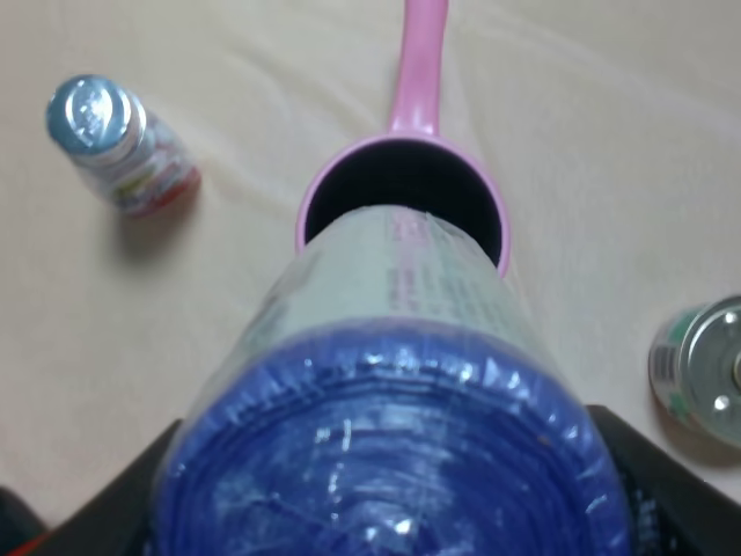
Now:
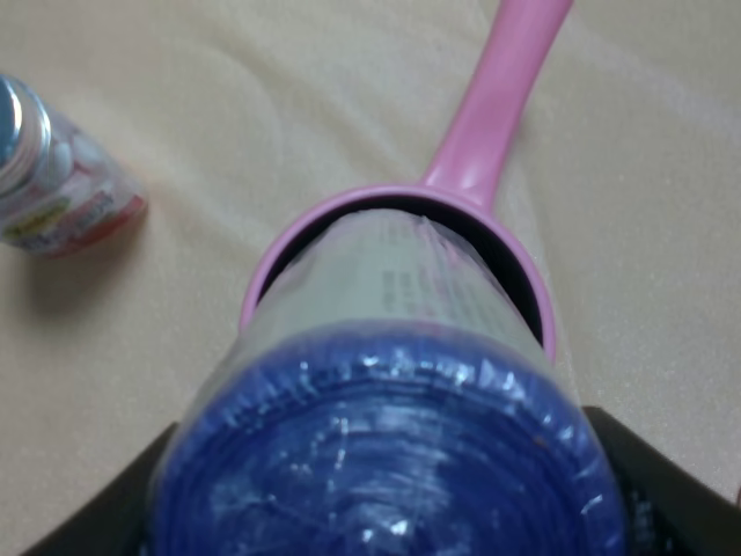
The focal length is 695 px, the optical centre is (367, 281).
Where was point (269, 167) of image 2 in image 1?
[285, 142]
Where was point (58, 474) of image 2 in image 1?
[152, 370]
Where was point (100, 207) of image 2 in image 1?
[172, 174]
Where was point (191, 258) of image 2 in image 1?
[234, 212]
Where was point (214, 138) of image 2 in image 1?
[245, 123]
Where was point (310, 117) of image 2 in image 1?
[313, 103]
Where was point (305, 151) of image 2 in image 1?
[311, 128]
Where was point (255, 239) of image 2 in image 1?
[279, 194]
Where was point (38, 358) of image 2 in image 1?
[132, 289]
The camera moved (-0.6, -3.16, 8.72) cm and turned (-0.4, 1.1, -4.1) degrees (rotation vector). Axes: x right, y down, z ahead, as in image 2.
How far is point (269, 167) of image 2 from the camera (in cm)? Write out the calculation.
Match in image 1: (285, 142)
Lens distortion: small
Without the rotation = (285, 142) rotated by (0.4, -1.1, 4.1) degrees = (282, 131)
Shift in y = 131 - 167 = -36 px
Pixels from centre = 131 - 281 = -150 px
Depth = (focal length · move down - pixels from centre · move ahead) / shift = (695 · (-3.16) - (-150) · 8.72) / (-36) = (-2196.2 - (-1308)) / (-36) = -888.2 / (-36) = 24.7 cm
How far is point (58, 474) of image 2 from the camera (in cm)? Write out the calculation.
Match in image 1: (152, 370)
Lens distortion: small
Without the rotation = (152, 370) rotated by (0.4, -1.1, 4.1) degrees = (132, 349)
Shift in y = 349 - 474 = -125 px
Pixels from centre = 349 - 281 = 68 px
Depth = (focal length · move down - pixels from centre · move ahead) / shift = (695 · (-3.16) - 68 · 8.72) / (-125) = (-2196.2 - 592.96) / (-125) = -2789.16 / (-125) = 22.3 cm
